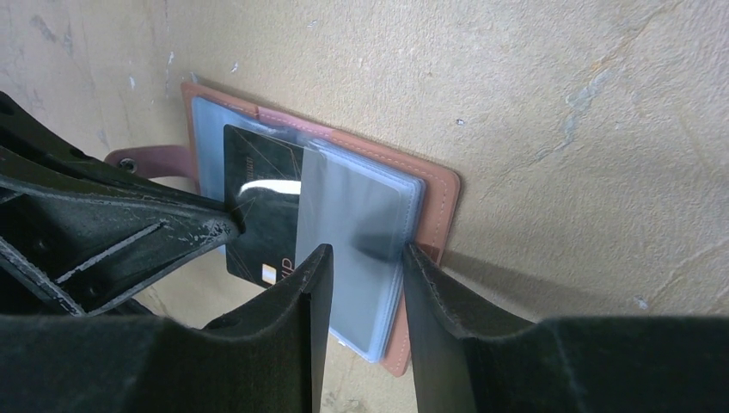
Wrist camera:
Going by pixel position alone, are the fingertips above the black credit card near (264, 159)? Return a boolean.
false
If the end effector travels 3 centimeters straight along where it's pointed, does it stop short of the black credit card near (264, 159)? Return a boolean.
true
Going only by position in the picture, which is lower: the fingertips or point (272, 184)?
the fingertips
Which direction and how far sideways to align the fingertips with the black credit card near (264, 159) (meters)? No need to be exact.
0.05 meters to the left
